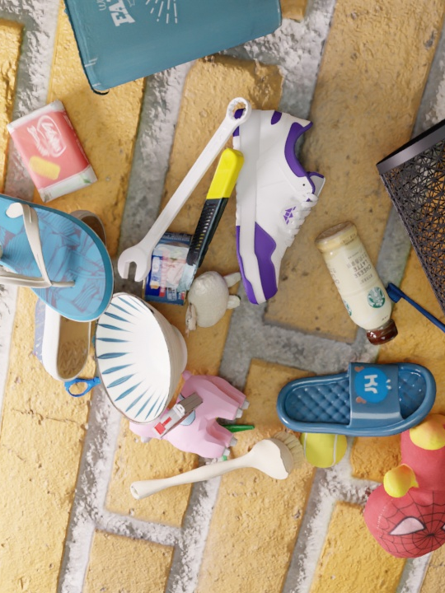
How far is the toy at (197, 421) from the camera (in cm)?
104.6
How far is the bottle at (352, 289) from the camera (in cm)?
98.1
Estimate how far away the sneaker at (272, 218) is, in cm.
94.9
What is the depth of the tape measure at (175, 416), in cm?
98.2
